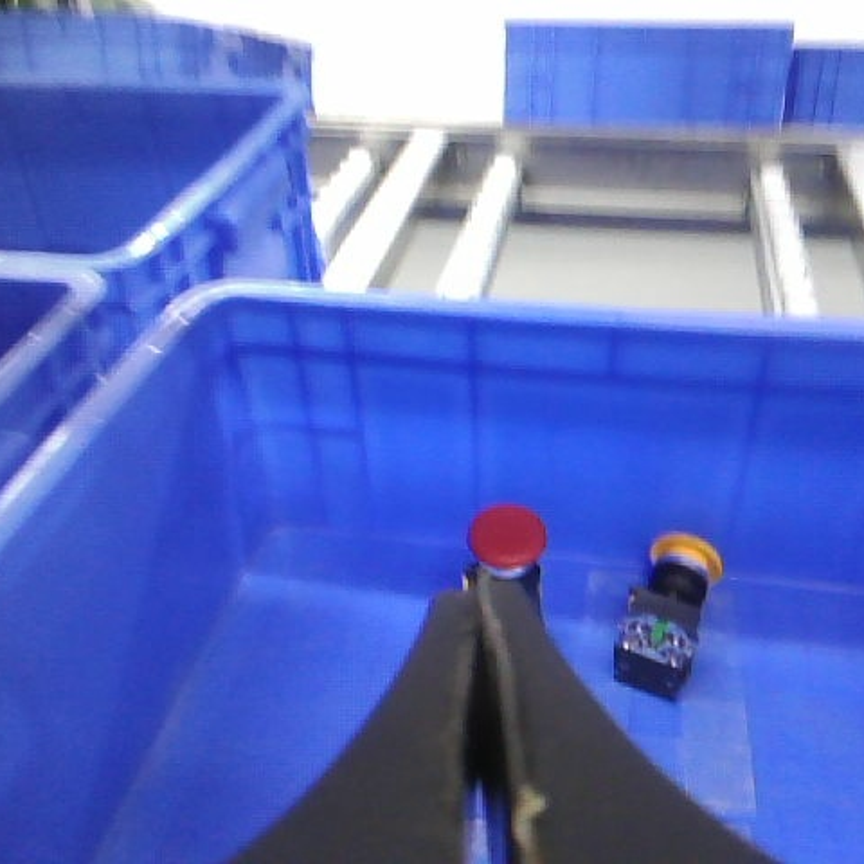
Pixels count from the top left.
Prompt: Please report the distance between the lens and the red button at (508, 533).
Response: Roughly 15.7 inches.

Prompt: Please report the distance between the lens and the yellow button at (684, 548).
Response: Roughly 17.3 inches.

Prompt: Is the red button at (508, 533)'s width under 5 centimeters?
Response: yes

